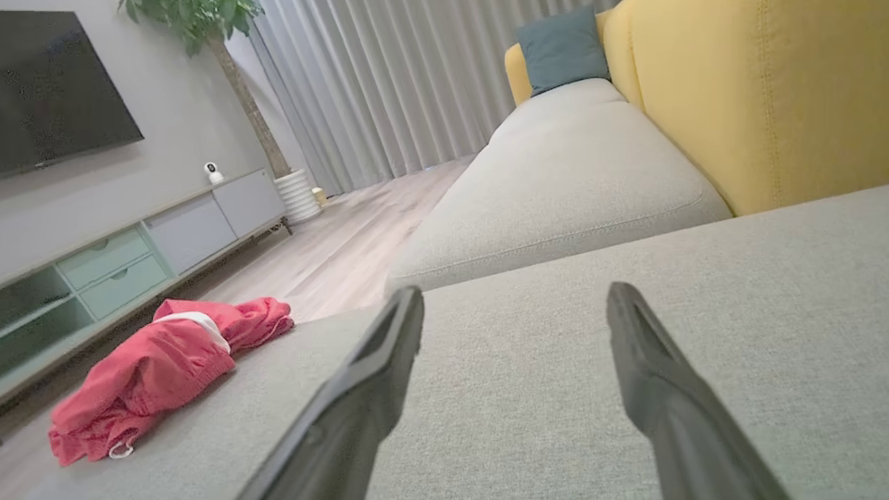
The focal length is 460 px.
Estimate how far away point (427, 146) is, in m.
3.94
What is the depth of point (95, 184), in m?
2.33
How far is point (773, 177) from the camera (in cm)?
55.9
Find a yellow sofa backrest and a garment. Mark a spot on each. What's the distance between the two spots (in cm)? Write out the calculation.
Yellow sofa backrest: pixel (823, 51), depth: about 47.5 cm
Garment: pixel (160, 368), depth: about 41.7 cm
Gap across the image: about 73.4 cm
Depth gap = 47.5 - 41.7 = 5.8 cm
Distance = sqrt(gap across the image^2 + depth gap^2) = sqrt(73.4^2 + 5.8^2) = 73.6 cm
